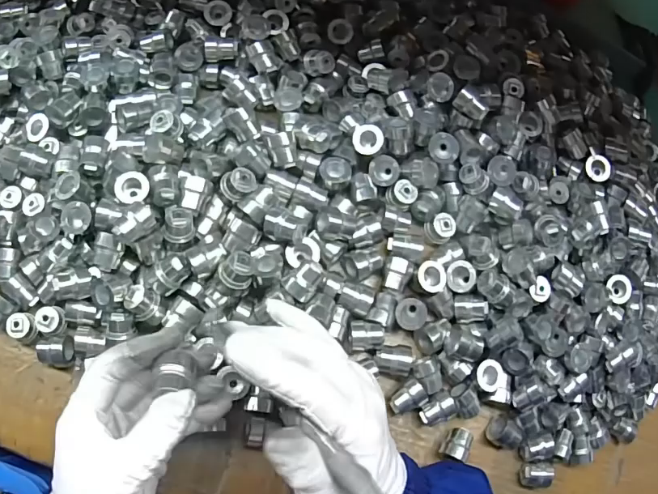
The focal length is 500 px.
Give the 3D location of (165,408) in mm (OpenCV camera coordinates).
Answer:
(-77, 77, 219)

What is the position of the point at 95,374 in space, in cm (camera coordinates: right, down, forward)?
(-11.8, 6.4, 22.8)

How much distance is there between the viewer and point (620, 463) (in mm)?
389

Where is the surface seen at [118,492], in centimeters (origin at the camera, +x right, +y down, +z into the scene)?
(-9.9, 11.9, 20.4)

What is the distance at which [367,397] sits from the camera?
0.246m

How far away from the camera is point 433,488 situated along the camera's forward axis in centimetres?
29.2

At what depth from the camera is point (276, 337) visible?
0.815 feet

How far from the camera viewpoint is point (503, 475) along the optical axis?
35.8cm

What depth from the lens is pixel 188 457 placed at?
0.317 m

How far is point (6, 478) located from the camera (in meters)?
0.279

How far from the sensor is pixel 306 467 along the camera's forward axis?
21.1 centimetres

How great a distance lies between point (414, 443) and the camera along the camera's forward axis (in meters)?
0.352
